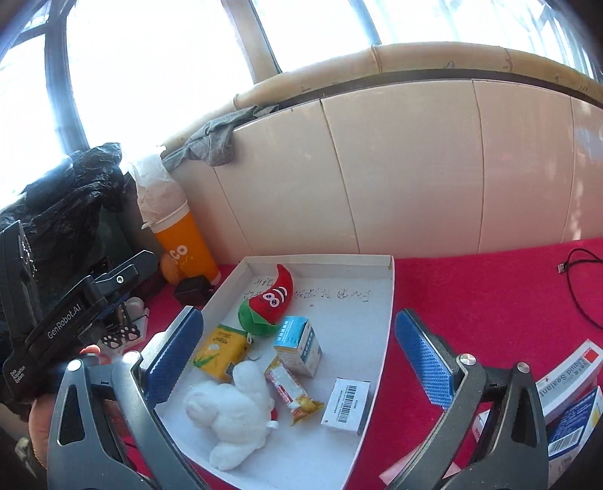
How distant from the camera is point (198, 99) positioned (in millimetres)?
452

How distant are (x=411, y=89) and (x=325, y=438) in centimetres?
38.5

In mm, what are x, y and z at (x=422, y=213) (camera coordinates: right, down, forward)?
(173, -47, 289)

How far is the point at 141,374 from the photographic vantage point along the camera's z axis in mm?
58

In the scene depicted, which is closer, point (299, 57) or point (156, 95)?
point (299, 57)

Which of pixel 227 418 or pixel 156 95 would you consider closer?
pixel 227 418

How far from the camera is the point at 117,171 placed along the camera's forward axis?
416 mm

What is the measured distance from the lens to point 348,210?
12.84 inches

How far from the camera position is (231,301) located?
14.53 inches

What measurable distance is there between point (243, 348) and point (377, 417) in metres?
0.182

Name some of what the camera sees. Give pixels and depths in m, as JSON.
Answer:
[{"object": "blue-and-white medicine box", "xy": [300, 345], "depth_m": 0.197}, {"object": "white tray", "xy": [384, 302], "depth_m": 0.285}, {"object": "barcode box", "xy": [347, 405], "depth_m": 0.164}, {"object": "white plush rabbit", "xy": [234, 411], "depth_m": 0.172}, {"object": "red chili plush", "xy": [277, 294], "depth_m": 0.311}, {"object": "yellow packet", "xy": [221, 351], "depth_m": 0.259}]

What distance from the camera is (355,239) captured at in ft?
1.149

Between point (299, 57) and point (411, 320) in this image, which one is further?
point (299, 57)

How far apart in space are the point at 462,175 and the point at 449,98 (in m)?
0.101

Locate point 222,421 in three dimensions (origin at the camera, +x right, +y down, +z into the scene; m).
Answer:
(-0.071, 0.165, 0.164)

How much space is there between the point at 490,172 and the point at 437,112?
0.356 feet

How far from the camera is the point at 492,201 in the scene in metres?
0.237

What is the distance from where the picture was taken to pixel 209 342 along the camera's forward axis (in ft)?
0.899
